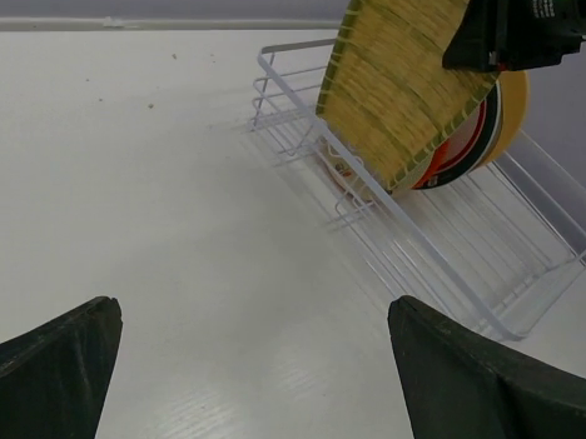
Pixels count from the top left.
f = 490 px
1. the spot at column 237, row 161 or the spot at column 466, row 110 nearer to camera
the spot at column 466, row 110
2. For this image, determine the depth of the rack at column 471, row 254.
64.8 centimetres
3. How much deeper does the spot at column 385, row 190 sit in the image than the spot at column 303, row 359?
7.2 centimetres
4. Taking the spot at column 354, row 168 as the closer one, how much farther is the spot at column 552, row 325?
12.9 centimetres
